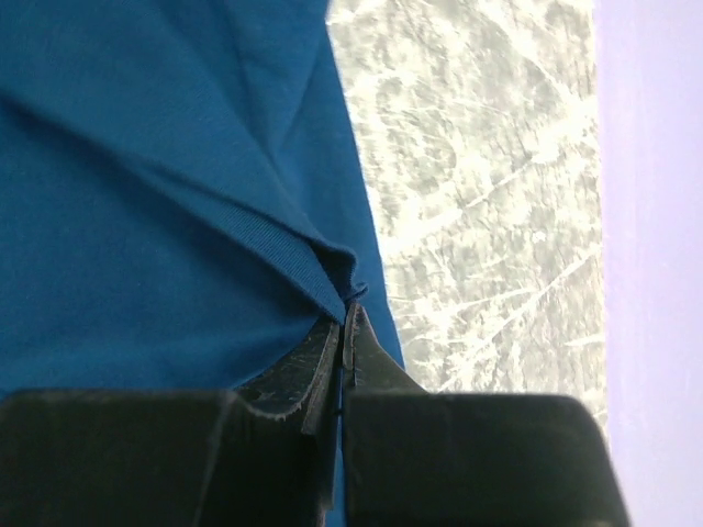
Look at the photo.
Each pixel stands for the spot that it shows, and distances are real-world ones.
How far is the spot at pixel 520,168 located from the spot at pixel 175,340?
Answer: Just about 0.251 m.
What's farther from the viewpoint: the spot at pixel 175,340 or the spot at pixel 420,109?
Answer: The spot at pixel 420,109 is further away.
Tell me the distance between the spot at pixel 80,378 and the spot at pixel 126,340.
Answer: The distance is about 0.020 m.
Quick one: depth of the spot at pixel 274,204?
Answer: Its depth is about 0.140 m.
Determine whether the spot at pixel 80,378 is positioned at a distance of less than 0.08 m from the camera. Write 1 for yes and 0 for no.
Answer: 0
